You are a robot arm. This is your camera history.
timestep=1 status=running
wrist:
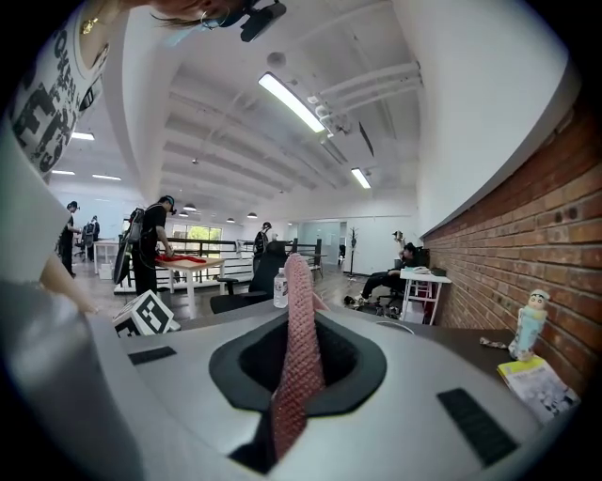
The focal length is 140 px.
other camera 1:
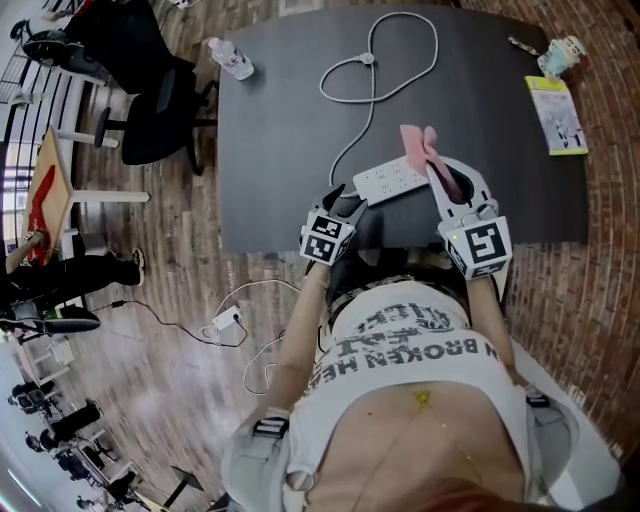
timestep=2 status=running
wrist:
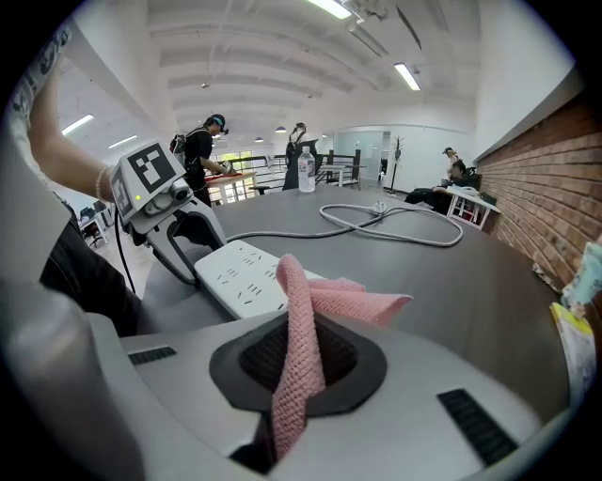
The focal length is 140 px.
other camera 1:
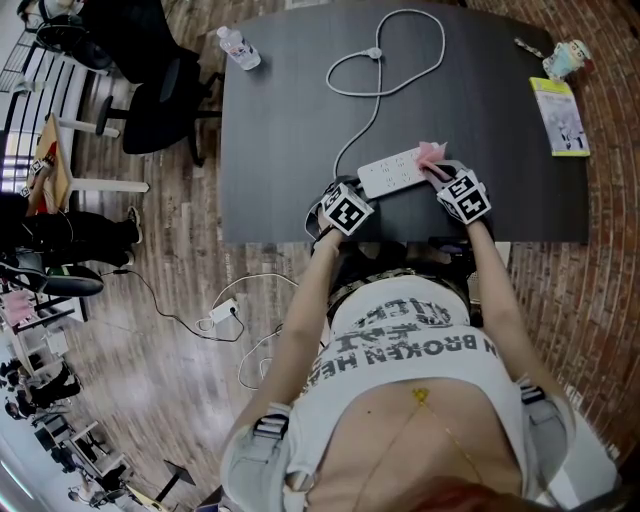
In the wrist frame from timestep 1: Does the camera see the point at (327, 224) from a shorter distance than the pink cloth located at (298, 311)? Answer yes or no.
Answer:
no
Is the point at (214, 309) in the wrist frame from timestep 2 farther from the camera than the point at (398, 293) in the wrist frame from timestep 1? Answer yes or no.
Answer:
no
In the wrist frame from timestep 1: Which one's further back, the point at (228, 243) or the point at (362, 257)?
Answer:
the point at (362, 257)
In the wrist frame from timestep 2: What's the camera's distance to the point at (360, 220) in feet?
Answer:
1.2 feet
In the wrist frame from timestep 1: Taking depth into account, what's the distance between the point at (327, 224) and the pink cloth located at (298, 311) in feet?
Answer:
21.0 feet
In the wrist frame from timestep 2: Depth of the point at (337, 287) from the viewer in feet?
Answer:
0.4 feet
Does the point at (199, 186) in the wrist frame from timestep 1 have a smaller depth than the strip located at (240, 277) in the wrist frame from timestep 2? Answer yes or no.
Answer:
no
